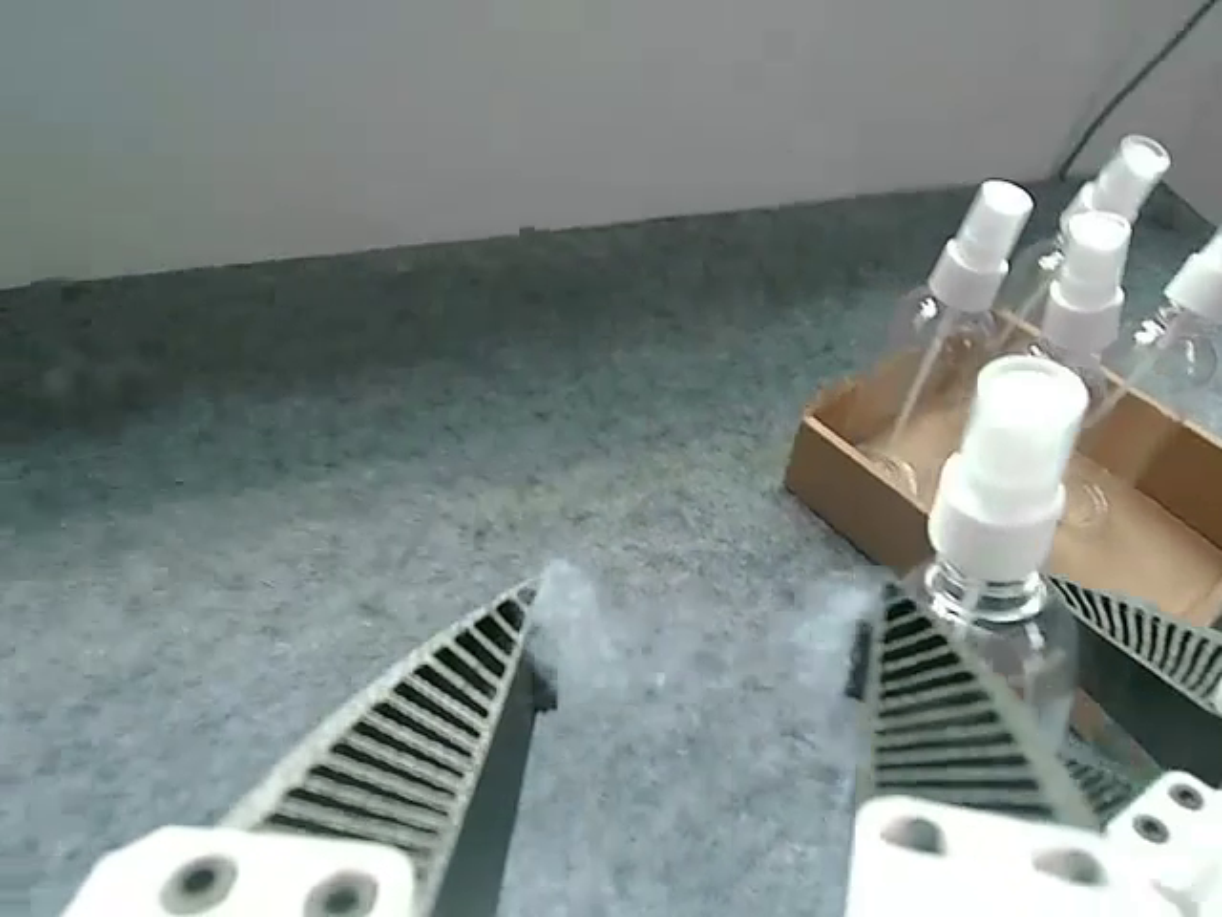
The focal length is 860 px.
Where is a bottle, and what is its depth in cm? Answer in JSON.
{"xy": [944, 329], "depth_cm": 32.6}
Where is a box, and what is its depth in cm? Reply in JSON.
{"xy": [1156, 549], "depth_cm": 36.5}
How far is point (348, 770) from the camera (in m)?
0.091
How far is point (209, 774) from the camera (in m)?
0.267
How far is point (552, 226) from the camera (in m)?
0.508
